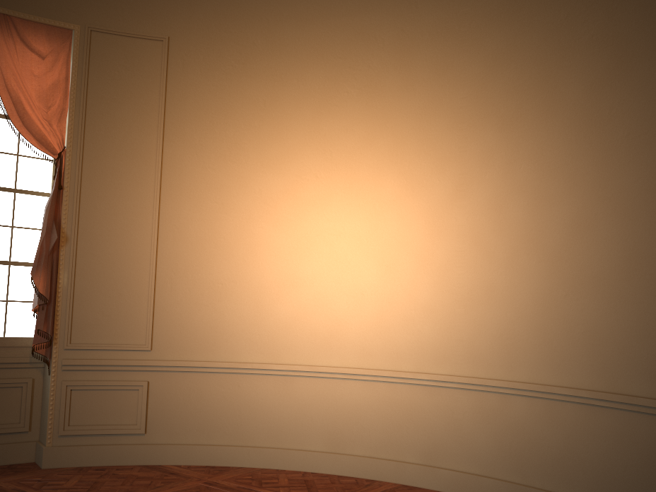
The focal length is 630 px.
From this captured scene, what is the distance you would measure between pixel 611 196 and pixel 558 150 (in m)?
0.55

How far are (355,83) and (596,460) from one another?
3.55m

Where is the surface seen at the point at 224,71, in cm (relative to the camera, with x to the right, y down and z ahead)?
(-94, -159, 578)

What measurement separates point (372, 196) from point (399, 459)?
2181mm

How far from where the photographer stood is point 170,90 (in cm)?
572

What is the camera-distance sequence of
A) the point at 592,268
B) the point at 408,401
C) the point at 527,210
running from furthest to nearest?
the point at 408,401
the point at 527,210
the point at 592,268

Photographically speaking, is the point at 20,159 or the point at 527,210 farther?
the point at 20,159

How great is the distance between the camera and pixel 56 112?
17.9 ft

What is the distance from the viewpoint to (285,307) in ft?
18.0

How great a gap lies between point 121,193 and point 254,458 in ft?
8.43

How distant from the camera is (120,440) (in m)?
5.34

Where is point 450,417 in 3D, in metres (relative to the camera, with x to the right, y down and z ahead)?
(0.95, 1.33, 4.79)

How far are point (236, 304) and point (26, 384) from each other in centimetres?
188

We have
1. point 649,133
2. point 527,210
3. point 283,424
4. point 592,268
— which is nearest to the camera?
point 649,133

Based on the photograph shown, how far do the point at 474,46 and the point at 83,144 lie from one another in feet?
11.1

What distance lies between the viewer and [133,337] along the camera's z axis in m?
5.45

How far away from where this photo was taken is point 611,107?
13.5 ft

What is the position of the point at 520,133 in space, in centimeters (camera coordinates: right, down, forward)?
(144, -83, 467)

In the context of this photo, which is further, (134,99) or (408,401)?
(134,99)

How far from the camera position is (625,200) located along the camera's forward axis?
13.0ft

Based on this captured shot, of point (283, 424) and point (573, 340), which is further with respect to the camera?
point (283, 424)

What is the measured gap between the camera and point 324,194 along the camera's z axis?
5.51 m

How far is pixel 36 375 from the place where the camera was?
17.8ft
